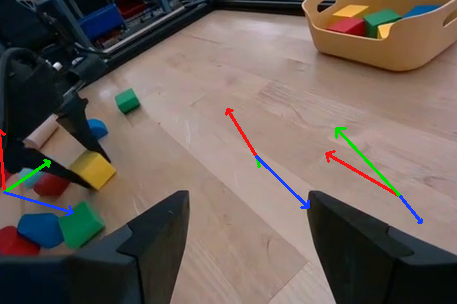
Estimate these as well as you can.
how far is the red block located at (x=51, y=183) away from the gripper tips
0.294 metres

